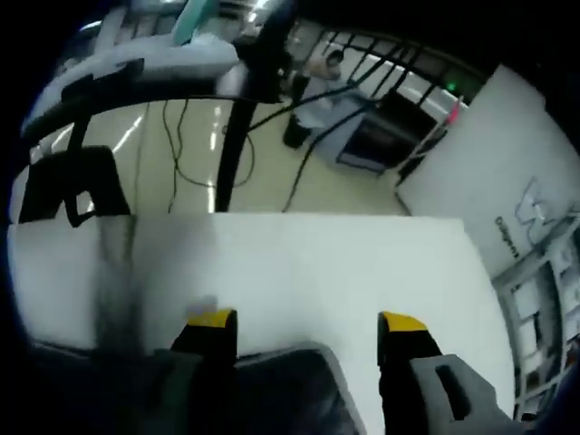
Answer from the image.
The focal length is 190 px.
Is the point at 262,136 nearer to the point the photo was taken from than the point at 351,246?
No.
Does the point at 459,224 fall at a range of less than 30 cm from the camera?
No.
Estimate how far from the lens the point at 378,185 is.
About 224.3 cm.
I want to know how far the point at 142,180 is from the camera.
About 96.9 cm.
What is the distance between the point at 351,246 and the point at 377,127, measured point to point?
About 178.3 cm.
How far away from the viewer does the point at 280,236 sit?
About 17.7 cm.
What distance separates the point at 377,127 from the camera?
About 155.7 cm.
